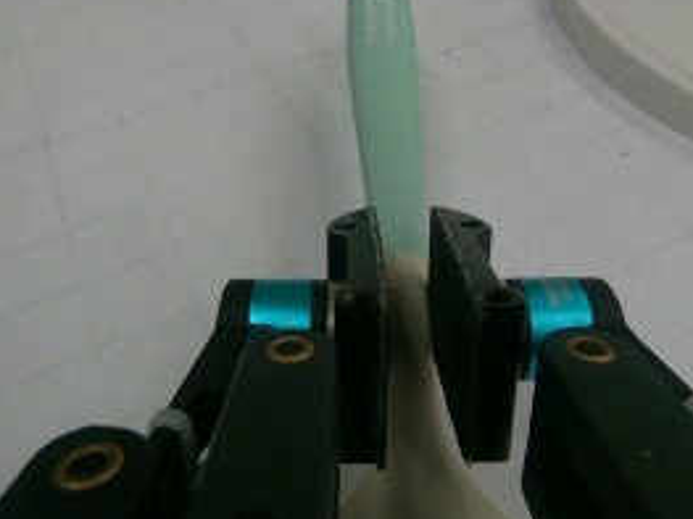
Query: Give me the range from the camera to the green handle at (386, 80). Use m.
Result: 0.133 m.
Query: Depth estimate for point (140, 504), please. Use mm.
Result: Somewhere near 51 mm.
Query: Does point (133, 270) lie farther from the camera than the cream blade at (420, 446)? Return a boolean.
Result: True
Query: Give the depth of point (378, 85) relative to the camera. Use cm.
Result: Looks like 13.2 cm.
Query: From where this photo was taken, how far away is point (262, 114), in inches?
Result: Approximately 7.0 in.
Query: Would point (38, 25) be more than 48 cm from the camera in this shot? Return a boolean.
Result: False
